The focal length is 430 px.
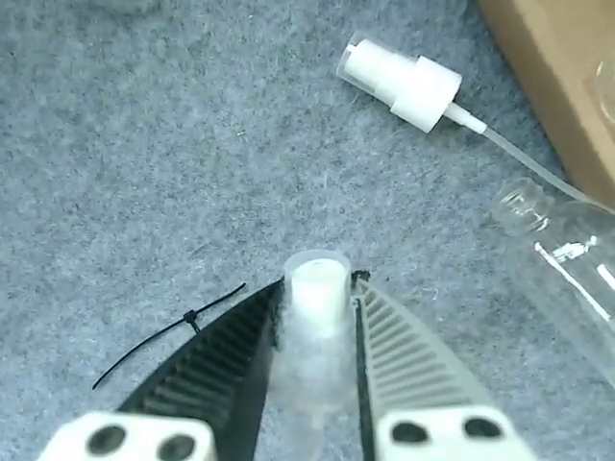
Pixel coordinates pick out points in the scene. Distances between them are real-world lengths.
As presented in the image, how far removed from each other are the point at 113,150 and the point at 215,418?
0.15 meters

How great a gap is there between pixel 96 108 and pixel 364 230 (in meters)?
0.13

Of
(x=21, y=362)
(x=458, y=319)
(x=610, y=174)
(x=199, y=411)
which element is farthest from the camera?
(x=21, y=362)

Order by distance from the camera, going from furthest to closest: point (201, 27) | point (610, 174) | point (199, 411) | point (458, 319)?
point (458, 319)
point (201, 27)
point (610, 174)
point (199, 411)

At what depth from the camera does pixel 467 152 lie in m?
0.17

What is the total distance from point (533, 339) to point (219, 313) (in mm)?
145

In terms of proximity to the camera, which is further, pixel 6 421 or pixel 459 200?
pixel 6 421

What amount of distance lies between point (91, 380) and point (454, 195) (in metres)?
0.21

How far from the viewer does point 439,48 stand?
162 mm

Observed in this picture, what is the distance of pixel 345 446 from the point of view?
0.733 feet

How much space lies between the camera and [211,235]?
0.20 meters

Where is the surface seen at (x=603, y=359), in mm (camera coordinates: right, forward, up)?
(132, 192, -57)

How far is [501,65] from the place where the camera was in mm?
162

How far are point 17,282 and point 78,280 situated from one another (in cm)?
3.4

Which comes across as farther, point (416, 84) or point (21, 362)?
point (21, 362)

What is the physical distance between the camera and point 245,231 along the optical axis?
196 millimetres

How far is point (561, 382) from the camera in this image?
0.20 metres

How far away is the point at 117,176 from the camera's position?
7.69 inches

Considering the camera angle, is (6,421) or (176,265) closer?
(176,265)

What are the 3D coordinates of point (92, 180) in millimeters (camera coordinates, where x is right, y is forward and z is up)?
(-97, 198, 23)

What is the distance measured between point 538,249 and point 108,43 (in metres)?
0.20

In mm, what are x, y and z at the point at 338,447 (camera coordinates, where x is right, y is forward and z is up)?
(16, 224, -111)

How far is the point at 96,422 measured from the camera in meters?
0.08
